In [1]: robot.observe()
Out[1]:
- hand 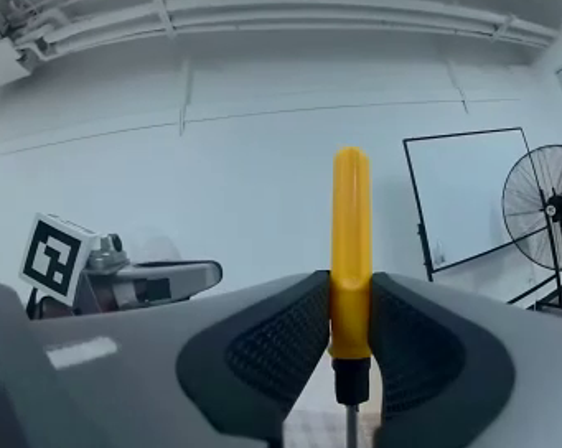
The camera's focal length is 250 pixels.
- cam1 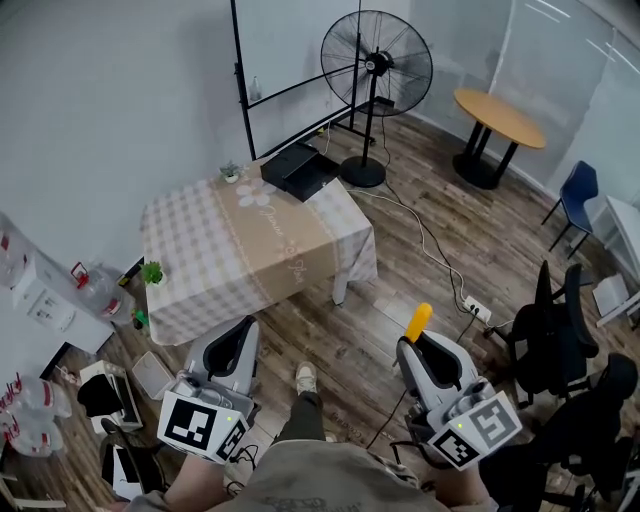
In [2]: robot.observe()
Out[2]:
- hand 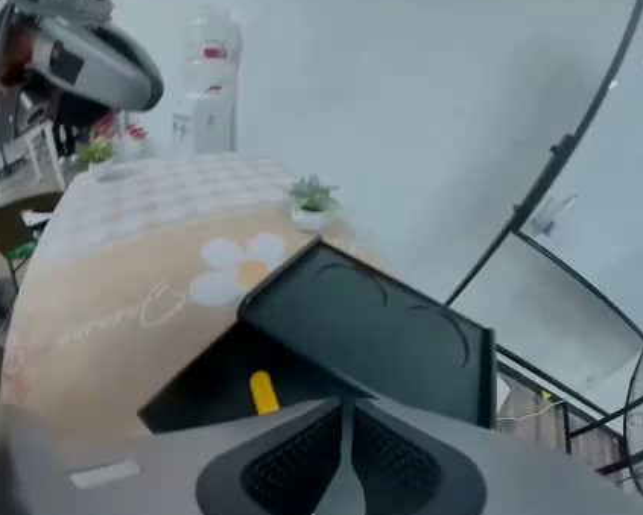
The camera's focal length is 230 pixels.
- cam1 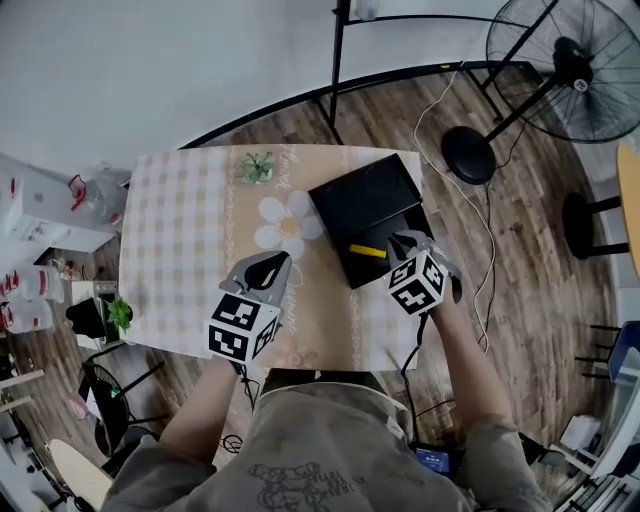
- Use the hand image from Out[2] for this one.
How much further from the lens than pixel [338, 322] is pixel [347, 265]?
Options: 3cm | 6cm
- 6cm
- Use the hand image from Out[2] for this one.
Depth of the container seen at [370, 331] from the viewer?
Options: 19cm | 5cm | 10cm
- 19cm
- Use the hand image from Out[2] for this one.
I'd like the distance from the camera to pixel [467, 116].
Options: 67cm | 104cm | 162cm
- 67cm
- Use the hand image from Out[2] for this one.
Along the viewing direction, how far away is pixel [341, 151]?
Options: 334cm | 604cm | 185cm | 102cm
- 102cm
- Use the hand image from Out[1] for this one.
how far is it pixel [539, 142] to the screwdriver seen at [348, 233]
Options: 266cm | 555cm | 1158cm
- 266cm
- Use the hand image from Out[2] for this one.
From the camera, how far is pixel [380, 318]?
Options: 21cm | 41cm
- 21cm
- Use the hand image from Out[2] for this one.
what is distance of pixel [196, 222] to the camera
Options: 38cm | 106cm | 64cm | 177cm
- 38cm
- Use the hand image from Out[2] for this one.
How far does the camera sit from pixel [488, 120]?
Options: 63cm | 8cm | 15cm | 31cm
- 63cm
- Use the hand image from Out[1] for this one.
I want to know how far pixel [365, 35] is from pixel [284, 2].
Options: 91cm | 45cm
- 91cm
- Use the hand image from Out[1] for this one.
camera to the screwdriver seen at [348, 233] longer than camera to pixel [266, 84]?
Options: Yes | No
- No
